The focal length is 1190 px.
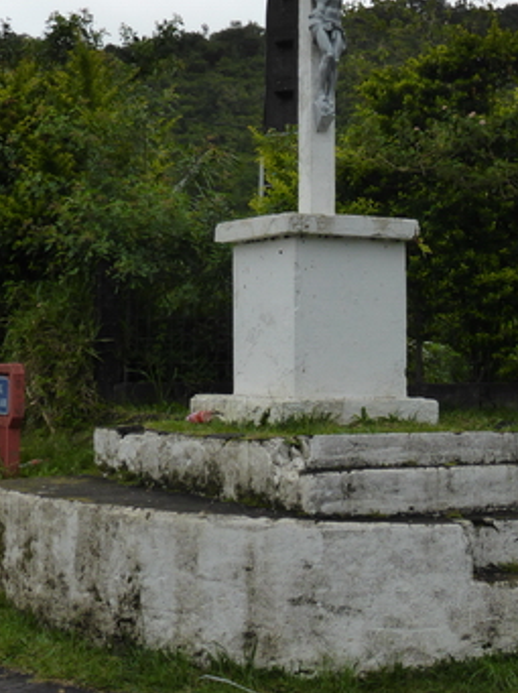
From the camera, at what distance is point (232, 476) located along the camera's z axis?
5.26 metres

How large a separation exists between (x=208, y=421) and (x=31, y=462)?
2487 mm

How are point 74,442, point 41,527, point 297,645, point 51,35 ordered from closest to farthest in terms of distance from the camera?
point 297,645
point 41,527
point 74,442
point 51,35

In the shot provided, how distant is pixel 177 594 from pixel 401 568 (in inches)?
35.4

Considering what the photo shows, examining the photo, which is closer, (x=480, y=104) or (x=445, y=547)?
(x=445, y=547)

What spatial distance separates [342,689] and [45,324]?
17.5 ft

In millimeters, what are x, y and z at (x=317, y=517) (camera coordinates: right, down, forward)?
(234, 672, 4781)

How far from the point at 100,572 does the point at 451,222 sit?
5.33 metres

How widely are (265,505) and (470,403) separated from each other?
4.92 meters

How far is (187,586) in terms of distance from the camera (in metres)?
4.80

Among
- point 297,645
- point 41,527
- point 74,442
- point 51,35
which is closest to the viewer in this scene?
point 297,645

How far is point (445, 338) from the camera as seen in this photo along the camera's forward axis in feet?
32.8

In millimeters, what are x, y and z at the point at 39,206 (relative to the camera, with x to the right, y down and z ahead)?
(-1809, -1157, 9867)

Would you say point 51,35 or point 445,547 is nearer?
point 445,547

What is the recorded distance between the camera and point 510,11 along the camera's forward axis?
29.9 meters

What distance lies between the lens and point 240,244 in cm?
627

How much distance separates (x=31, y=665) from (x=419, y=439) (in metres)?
1.88

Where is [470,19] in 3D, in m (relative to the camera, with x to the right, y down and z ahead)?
(4.68, -7.24, 25.89)

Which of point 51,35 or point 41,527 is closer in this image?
point 41,527

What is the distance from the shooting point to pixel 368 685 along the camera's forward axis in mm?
4504

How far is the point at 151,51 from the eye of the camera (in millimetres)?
19537

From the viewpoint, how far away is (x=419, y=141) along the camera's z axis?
9340 millimetres

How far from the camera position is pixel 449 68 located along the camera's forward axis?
10904mm
